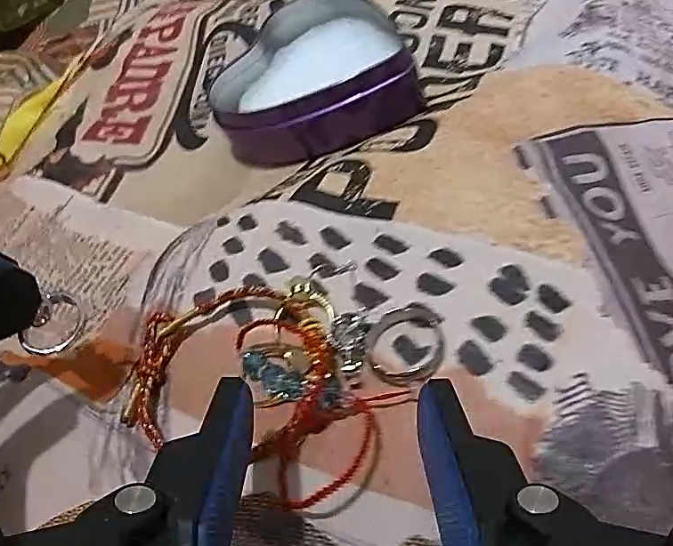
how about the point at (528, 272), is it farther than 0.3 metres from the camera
No.
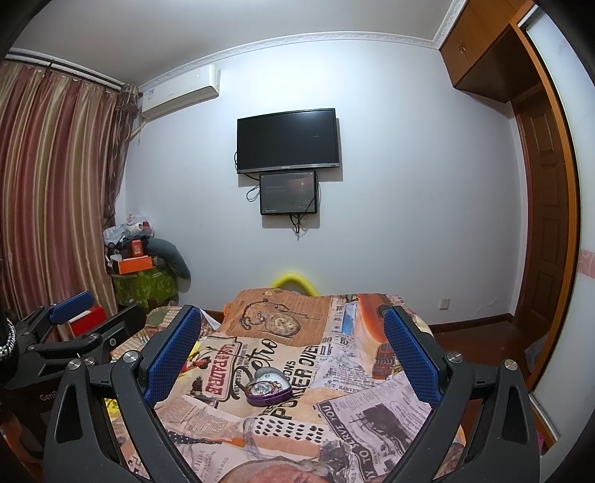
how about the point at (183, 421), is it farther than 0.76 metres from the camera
No.
